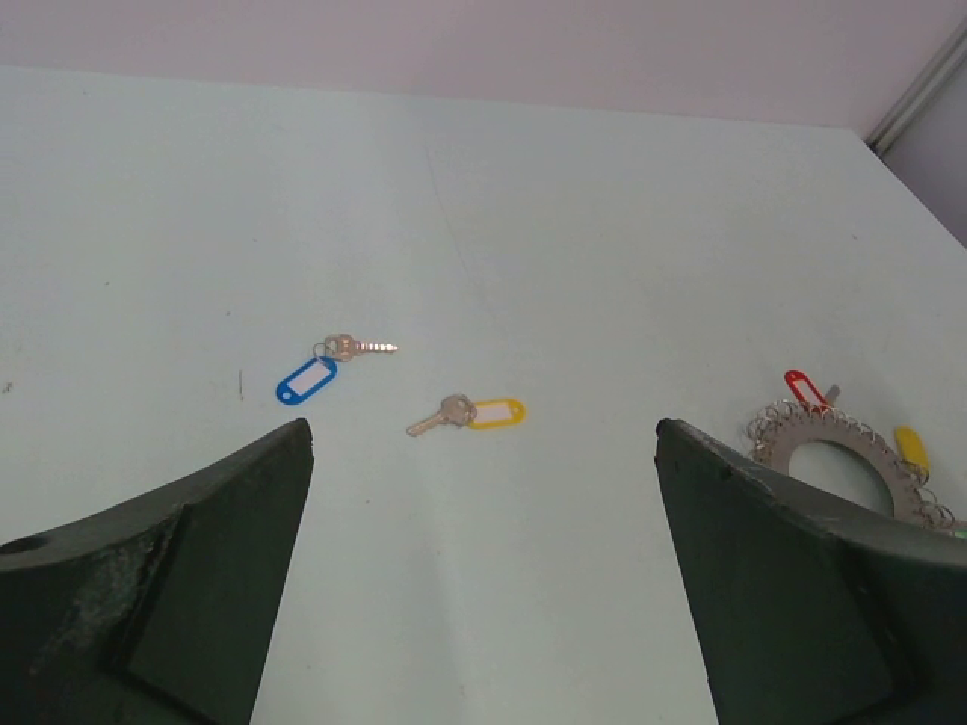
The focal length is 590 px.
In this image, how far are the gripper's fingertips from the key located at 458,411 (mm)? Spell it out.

two hundred eighty-seven millimetres

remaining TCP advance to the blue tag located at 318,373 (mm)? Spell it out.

one hundred eighty-seven millimetres

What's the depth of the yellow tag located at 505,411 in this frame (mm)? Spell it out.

four hundred forty-five millimetres

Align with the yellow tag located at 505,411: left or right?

right

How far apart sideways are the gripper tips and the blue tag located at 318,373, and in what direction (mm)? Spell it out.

left: one hundred twenty-one millimetres

